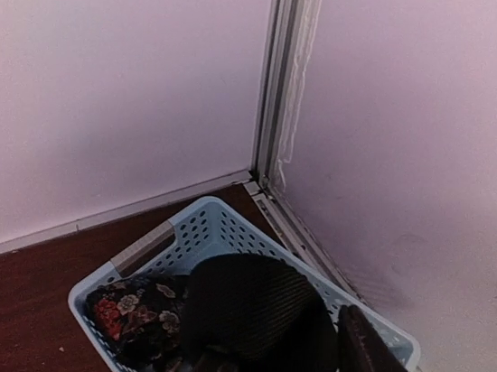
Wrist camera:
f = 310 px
How far must the arm move sideways so the gripper is aligned with the light blue basket at (208, 229)? Answer in a sentence.
Answer: Measured sideways from the fingers, the position of the light blue basket at (208, 229) is 10.7 cm to the left.
fingertips to the light blue basket at (208, 229), forward component along the approach axis only? Answer in a sentence.
Answer: For the fingertips to be even with the light blue basket at (208, 229), the arm must advance 24.3 cm.
